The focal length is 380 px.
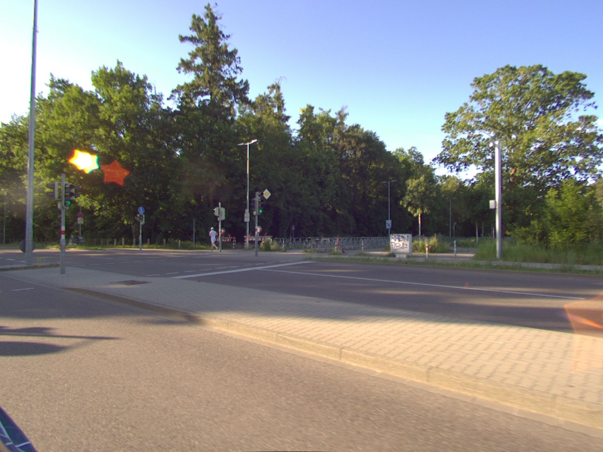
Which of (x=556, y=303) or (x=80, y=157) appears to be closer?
(x=556, y=303)

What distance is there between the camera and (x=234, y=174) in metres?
37.2

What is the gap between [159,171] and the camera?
35125 millimetres

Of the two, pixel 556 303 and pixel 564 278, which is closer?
pixel 556 303

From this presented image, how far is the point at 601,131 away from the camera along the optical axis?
47737 mm

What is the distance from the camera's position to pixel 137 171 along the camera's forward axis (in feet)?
127

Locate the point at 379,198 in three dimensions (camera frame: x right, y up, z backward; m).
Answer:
(15.32, 5.34, -74.78)

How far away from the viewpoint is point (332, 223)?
201ft

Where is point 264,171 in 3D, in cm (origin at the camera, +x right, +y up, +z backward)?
(-383, 545, -3840)

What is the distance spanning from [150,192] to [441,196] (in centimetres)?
2837

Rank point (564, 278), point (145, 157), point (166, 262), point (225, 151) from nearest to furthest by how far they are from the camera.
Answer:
point (564, 278) → point (166, 262) → point (145, 157) → point (225, 151)

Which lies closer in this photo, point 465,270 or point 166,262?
point 465,270

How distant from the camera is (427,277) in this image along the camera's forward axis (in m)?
11.5

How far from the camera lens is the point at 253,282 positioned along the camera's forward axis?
425 inches

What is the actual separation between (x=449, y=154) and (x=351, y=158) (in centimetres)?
1578

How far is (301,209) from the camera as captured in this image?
1829 inches

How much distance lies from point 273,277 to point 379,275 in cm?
343

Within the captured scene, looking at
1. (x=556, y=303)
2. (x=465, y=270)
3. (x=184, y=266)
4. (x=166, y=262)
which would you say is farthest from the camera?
(x=166, y=262)

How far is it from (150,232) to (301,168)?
20714mm

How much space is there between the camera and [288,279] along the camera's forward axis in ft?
37.7

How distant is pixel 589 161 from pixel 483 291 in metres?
50.5

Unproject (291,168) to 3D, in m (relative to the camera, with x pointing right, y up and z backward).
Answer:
(-1.41, 7.50, -50.89)

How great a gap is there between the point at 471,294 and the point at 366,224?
60.8m
